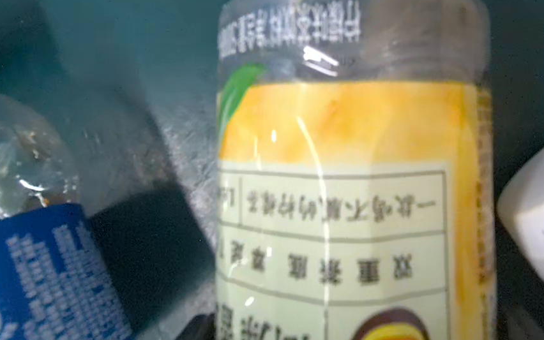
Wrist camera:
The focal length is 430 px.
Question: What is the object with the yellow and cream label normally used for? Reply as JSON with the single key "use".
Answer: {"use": "holding a drink"}

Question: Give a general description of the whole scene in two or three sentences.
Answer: A clear bottle with a yellow and cream label printed with upside-down Chinese characters fills the middle of a slightly blurry close-up. Part of another clear container with a blue label is at the left, and a white rounded object is partly visible at the right edge. They are seen against a dark greenish surface.

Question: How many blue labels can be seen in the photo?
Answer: Just one

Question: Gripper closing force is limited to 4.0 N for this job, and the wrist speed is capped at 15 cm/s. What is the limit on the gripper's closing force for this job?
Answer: 4.0 N

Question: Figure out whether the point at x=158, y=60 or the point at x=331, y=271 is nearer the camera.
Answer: The point at x=331, y=271.

